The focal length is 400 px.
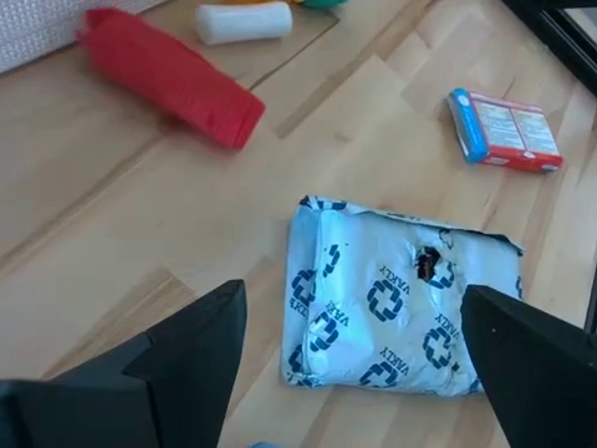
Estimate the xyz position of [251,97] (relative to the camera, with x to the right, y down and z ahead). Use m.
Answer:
(-0.033, -0.091, 0.292)

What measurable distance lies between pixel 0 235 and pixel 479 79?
50.5cm

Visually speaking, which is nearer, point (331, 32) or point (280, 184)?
point (280, 184)

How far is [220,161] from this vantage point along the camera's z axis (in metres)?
0.30

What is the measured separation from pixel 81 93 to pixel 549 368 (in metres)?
0.30

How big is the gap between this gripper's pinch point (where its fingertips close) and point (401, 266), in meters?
0.17

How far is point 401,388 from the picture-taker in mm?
256

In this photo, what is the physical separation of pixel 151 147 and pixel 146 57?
0.06 meters

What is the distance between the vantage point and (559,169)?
19.33 inches

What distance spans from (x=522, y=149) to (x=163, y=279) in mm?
394

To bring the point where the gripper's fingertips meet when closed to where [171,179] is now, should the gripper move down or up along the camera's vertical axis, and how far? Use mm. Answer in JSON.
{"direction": "up", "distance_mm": 50}

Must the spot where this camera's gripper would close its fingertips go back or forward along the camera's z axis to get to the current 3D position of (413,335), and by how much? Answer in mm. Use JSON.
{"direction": "forward", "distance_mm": 147}

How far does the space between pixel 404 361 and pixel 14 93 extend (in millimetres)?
296

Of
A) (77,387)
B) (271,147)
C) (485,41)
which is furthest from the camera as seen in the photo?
(485,41)

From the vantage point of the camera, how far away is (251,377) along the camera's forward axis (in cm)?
25.3

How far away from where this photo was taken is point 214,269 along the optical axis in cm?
26.7

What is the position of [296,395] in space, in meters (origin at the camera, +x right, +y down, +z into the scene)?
(-0.001, 0.110, 0.257)

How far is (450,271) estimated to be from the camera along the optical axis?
0.28m

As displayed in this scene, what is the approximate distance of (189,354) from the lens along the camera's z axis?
0.07m

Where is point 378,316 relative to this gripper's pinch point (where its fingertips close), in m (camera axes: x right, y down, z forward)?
(0.035, 0.037, 0.140)

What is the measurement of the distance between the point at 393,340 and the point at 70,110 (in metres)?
0.26

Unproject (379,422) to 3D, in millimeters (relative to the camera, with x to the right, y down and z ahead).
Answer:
(56, 136, 271)

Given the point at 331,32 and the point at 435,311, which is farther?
the point at 331,32

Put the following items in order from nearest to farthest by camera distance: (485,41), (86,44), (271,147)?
1. (86,44)
2. (271,147)
3. (485,41)

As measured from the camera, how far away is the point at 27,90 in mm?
262

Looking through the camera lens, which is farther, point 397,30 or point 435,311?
point 397,30

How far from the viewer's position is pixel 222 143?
302mm
